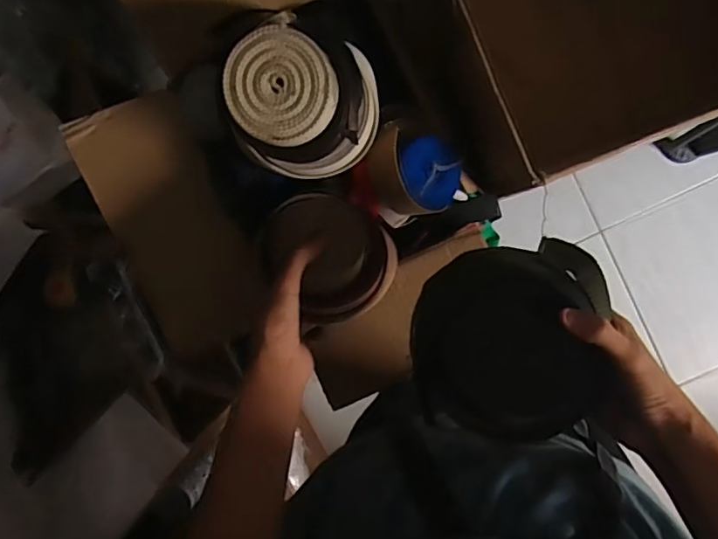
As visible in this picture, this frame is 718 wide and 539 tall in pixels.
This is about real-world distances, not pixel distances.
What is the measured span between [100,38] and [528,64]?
0.86 metres

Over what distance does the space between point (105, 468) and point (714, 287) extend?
4.331 feet

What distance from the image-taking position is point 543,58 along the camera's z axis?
2.648 feet

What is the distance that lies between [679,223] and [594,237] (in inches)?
7.36

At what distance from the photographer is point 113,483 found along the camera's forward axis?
40.0cm

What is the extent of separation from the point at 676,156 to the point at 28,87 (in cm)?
121.5

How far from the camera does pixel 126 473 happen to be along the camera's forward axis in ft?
1.35

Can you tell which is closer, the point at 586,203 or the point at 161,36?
the point at 161,36

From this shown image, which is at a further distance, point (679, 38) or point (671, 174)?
point (671, 174)

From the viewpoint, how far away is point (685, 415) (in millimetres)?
364

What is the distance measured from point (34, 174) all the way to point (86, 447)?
1.277 ft

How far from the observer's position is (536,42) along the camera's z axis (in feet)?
2.62

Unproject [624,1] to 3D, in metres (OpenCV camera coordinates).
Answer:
(0.351, -0.355, 0.722)

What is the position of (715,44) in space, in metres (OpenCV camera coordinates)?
(0.442, -0.278, 0.675)

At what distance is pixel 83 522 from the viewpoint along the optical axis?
1.211 ft

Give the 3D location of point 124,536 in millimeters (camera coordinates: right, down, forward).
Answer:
(-164, 187, 384)

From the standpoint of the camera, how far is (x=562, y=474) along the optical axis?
1.247 ft

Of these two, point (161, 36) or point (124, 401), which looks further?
point (161, 36)

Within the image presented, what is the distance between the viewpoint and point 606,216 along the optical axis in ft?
4.05

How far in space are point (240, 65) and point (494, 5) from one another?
54.4cm

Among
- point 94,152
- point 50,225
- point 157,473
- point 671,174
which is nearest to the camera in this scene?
point 157,473

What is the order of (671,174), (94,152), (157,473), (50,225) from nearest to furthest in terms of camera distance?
(157,473), (94,152), (50,225), (671,174)

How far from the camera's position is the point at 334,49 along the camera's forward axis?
40.5 cm
